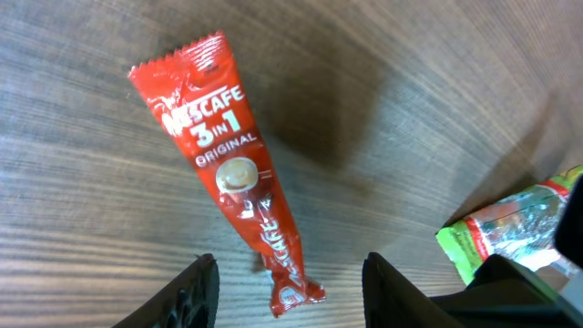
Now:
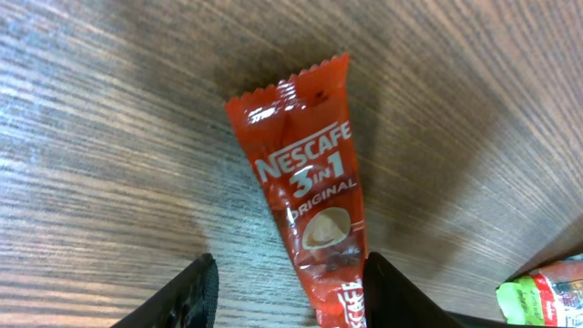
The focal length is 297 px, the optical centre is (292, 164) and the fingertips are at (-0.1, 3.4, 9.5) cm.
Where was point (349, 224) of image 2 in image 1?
[257, 172]
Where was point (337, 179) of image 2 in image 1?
[236, 132]
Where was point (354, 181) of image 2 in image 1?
[254, 136]
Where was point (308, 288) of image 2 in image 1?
[239, 228]
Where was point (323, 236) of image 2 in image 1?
[237, 181]
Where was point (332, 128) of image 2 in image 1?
[222, 91]
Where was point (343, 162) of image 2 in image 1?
[238, 119]
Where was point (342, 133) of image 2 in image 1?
[232, 95]
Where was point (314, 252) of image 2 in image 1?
[232, 196]
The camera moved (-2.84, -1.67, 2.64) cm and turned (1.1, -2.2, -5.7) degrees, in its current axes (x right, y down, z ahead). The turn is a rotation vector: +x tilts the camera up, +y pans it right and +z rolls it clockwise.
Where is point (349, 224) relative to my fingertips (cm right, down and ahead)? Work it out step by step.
In image 1: (257, 172)
Lens distortion: small
Corrected for the turn = (257, 172) rotated by (-1.1, 2.2, 5.7) degrees = (268, 175)
Disparity in x = 268 - 349 = -81 px
Pixels from centre = 268 - 292 = -24 px
Depth = (focal length · move right - pixels from centre · move ahead) / disparity = (297 · (-2.84) - (-24) · 2.64) / (-81) = (-843.48 - (-63.36)) / (-81) = -780.12 / (-81) = 9.6 cm
Right of the camera = (x - centre x) · depth / focal length = (349 - 292) · 9.6 / 297 = 1.8 cm
Down from the camera = (y - centre y) · depth / focal length = (224 - 164) · 9.6 / 297 = 1.9 cm
Offset = (right, down, depth) - fingertips = (1.8, 1.9, 9.6) - (-0.1, 3.4, 9.5) = (1.9, -1.5, 0.1) cm
Between the fingers? maybe
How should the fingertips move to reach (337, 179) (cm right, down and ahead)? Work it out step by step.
In image 1: (236, 132)
Lens distortion: small
Corrected for the turn = (236, 132) rotated by (-1.1, 2.2, 5.7) degrees = (251, 133)
Disparity in x = 251 - 337 = -86 px
Pixels from centre = 251 - 292 = -41 px
Depth = (focal length · move right - pixels from centre · move ahead) / disparity = (297 · (-2.84) - (-41) · 2.64) / (-86) = (-843.48 - (-108.24)) / (-86) = -735.24 / (-86) = 8.5 cm
Right of the camera = (x - centre x) · depth / focal length = (337 - 292) · 8.5 / 297 = 1.3 cm
Down from the camera = (y - centre y) · depth / focal length = (179 - 164) · 8.5 / 297 = 0.4 cm
Offset = (right, down, depth) - fingertips = (1.3, 0.4, 8.5) - (-0.1, 3.4, 9.5) = (1.4, -3.0, -1.0) cm
Between the fingers? no
